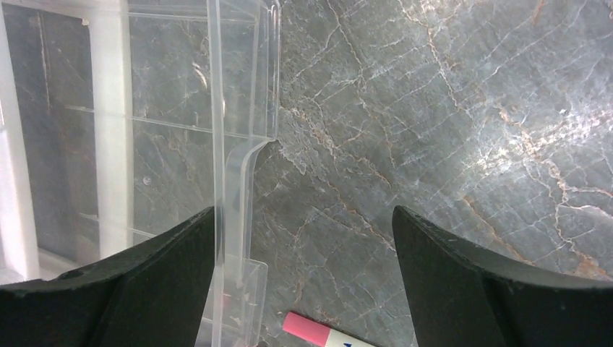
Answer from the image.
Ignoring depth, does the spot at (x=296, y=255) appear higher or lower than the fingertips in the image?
In the image, the spot at (x=296, y=255) appears lower than the fingertips.
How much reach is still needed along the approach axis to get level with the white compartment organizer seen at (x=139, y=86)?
Approximately 9.3 centimetres.
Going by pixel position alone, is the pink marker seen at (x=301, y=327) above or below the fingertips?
The pink marker seen at (x=301, y=327) appears below the fingertips in the 2D image.
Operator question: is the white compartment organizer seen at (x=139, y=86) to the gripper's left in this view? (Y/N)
Y
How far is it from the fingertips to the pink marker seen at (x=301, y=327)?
Distance is 9.9 centimetres.
